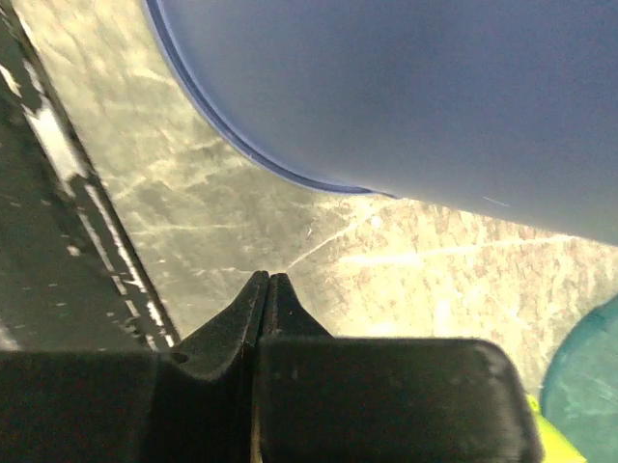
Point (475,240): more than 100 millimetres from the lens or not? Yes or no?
Yes
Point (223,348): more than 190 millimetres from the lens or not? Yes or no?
No
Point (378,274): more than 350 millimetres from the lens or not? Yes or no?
No
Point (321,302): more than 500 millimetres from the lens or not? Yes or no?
No
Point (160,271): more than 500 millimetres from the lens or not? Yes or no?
No
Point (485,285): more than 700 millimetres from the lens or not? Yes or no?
No
